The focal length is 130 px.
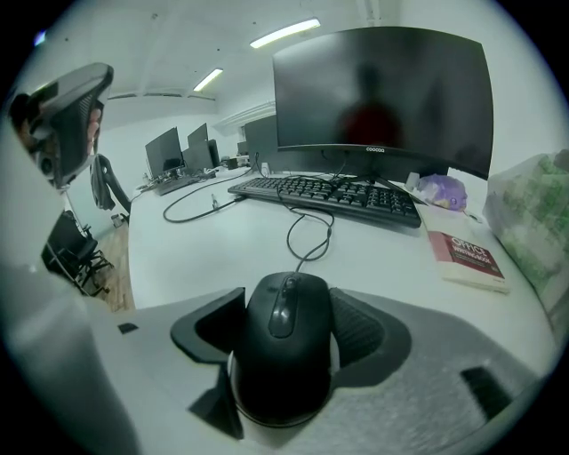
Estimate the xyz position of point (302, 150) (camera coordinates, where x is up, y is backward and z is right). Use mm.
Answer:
(228, -387, 52)

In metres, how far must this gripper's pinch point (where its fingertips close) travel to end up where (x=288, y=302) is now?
0.020

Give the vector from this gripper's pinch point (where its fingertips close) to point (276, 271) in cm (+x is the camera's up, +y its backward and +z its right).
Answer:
(0.1, -3.2, -0.4)

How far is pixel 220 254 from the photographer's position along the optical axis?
0.166 m

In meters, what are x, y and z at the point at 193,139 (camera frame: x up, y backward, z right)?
(0.915, -1.150, -1.021)

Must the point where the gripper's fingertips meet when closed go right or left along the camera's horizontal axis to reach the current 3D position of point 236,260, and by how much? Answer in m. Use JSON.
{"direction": "left", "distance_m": 0.055}

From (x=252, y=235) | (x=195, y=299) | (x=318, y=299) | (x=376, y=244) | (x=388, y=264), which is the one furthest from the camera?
(x=252, y=235)

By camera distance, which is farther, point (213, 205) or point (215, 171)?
point (215, 171)

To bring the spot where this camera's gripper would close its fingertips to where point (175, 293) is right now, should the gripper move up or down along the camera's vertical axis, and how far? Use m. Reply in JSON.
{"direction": "down", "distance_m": 0.025}

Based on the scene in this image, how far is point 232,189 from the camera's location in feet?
1.181

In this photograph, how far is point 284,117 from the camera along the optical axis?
36.5 centimetres

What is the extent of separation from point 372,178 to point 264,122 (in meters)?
0.475

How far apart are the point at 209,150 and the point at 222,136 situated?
4876 mm

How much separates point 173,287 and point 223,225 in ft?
0.446

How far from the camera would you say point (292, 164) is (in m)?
0.531

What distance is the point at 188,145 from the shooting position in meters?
1.265

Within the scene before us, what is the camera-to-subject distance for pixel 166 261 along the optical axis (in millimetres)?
154

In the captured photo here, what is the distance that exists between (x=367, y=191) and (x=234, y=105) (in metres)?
5.342

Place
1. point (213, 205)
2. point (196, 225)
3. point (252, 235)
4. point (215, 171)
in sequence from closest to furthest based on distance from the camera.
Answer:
point (252, 235), point (196, 225), point (213, 205), point (215, 171)

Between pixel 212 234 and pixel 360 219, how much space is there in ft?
0.836

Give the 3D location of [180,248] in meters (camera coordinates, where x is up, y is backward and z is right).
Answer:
(-0.041, -0.181, -0.172)

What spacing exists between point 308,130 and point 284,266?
38.5cm

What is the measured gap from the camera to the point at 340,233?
0.611ft

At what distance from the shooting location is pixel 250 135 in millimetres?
551

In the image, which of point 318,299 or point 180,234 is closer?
point 318,299

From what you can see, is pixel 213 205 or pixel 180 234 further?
pixel 213 205

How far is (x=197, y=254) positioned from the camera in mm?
167
